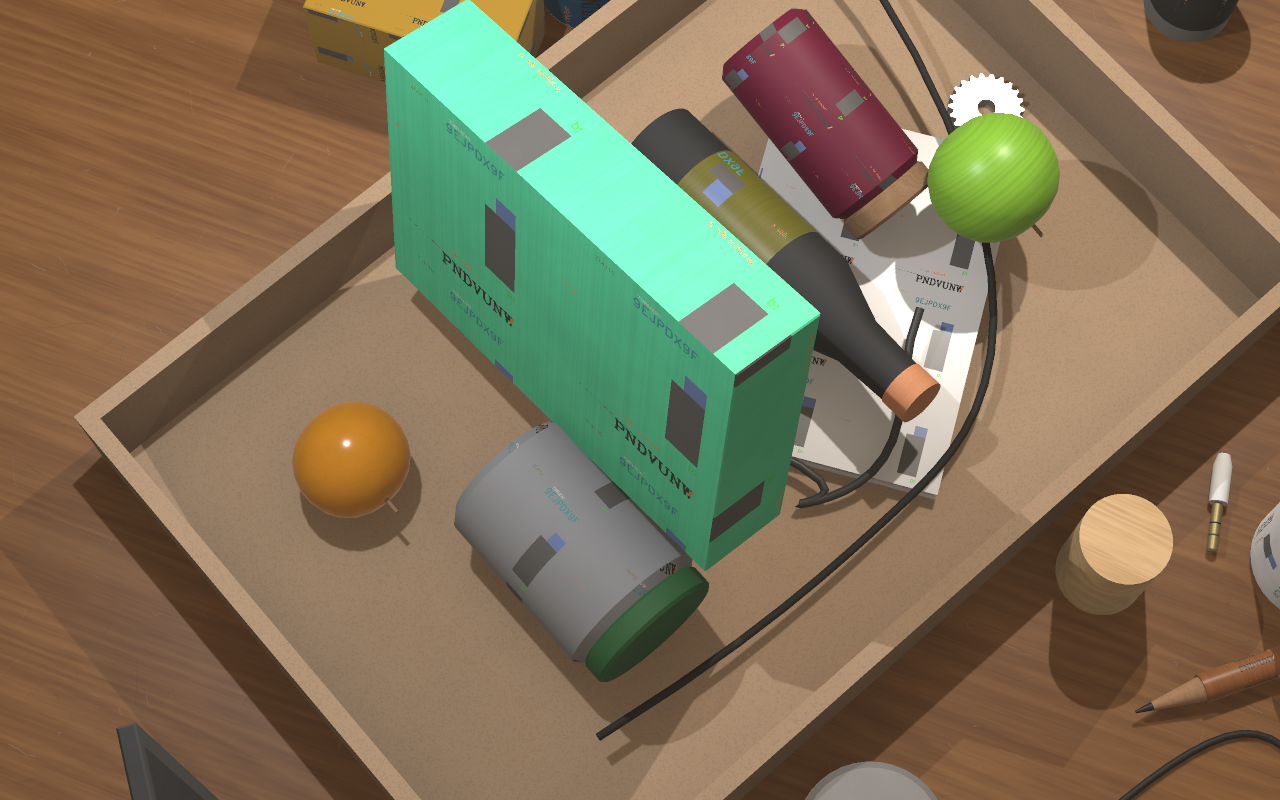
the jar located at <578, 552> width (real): 0.08 meters
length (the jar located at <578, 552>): 0.14 meters
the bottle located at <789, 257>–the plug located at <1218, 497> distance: 0.29 meters
